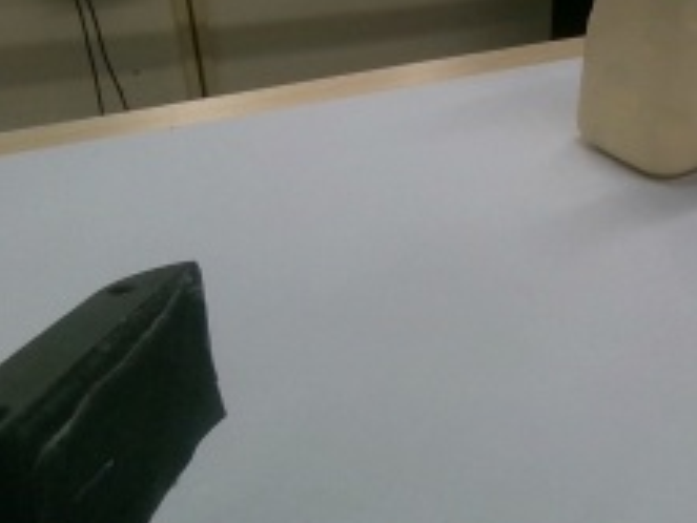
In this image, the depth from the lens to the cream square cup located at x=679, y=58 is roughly 12.5in.
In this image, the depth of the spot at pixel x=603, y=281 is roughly 11.2in.
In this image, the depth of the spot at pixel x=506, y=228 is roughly 12.9in.
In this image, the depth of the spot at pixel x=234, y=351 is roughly 10.5in.
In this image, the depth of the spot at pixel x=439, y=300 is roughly 11.1in.
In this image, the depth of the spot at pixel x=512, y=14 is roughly 71.9in.
